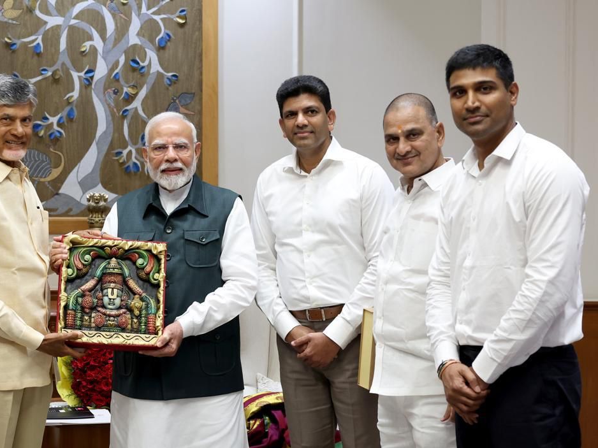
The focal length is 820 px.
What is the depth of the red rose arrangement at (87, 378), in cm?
378.1
